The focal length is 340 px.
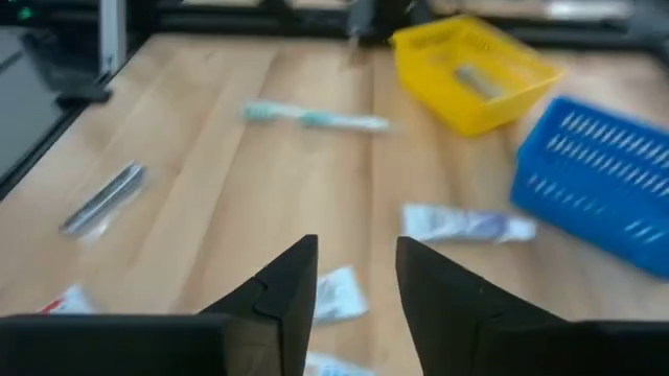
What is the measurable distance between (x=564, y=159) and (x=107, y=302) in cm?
41.7

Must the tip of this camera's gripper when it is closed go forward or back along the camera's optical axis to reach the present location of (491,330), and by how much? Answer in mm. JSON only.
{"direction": "back", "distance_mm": 54}

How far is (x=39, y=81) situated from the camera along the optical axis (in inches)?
16.57

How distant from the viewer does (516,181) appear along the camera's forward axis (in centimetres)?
27.9

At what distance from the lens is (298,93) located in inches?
15.94

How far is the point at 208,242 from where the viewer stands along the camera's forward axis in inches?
10.83

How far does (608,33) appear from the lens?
1.547 ft

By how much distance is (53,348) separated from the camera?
1.37 inches

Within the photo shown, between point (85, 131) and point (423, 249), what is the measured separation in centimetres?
40.4

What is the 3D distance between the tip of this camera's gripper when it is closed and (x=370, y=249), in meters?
0.166

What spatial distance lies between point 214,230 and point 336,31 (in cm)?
34.1

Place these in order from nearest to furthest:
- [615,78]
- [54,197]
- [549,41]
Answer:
[54,197]
[615,78]
[549,41]

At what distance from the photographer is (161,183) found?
1.034 feet

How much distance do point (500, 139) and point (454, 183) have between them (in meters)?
0.088

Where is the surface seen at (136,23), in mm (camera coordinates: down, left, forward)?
(-236, 279, 480)

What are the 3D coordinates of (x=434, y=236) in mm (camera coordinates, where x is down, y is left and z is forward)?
(38, -81, 269)

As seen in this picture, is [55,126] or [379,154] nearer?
[379,154]

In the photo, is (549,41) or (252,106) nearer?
(252,106)

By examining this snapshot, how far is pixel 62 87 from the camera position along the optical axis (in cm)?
41.5

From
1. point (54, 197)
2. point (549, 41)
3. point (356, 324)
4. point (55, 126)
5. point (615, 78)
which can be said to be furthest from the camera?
point (549, 41)

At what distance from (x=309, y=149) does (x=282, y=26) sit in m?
0.242

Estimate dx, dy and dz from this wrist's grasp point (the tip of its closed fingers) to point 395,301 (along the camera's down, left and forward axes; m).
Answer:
(0.062, -0.035, 0.135)

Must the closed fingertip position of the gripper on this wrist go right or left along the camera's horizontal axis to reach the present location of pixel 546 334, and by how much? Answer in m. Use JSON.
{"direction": "right", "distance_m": 0.018}

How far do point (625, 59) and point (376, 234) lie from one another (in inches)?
18.00

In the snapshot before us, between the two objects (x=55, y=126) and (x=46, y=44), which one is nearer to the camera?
(x=55, y=126)

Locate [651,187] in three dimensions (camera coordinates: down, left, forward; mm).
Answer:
(-1, -287, 302)

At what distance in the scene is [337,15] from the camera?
497 mm
